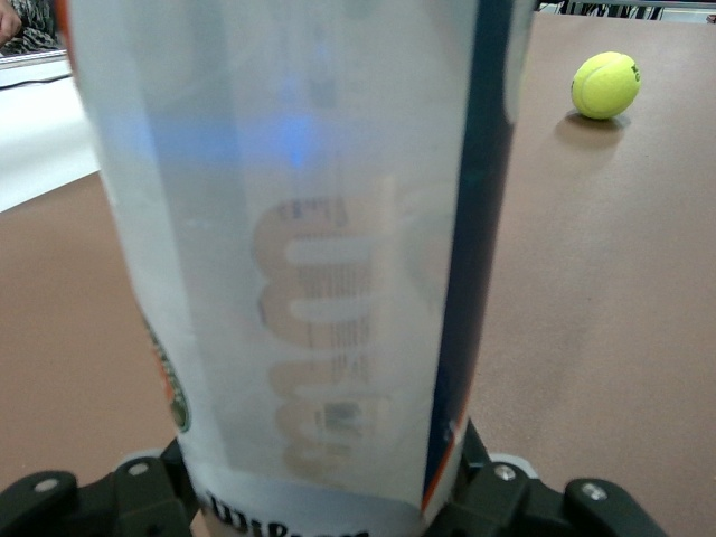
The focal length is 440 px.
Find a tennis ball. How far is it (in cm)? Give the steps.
Pixel: (608, 81)
Opposite edges: (584, 63), (626, 106)
Span in pixels = √((626 - 584)² + (106 - 63)²) = 60 px
Physical span ≈ 6.5 cm
Depth = focal length · physical span / span in pixels = 440 · 6.5 / 60 = 47.7 cm
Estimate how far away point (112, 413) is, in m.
0.219
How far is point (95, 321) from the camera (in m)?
0.270
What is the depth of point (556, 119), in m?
0.495
